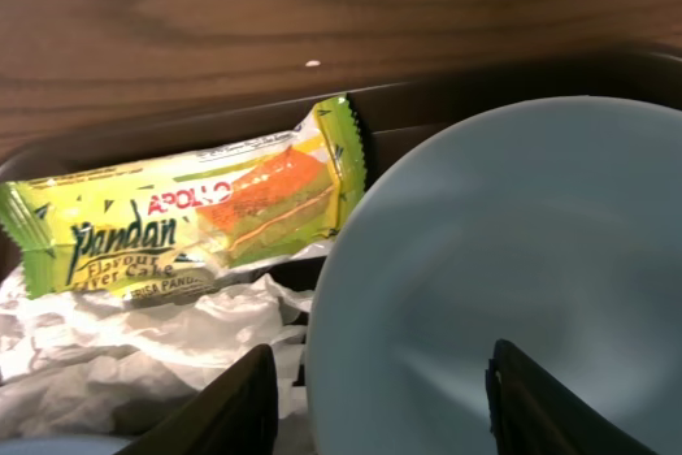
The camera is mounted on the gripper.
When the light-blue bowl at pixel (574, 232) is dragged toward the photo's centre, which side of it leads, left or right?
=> left
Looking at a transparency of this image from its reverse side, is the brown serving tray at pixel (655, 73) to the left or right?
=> left
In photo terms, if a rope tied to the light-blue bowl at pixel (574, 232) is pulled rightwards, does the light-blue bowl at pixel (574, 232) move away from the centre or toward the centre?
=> away from the centre
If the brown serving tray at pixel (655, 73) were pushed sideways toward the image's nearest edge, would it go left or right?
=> right
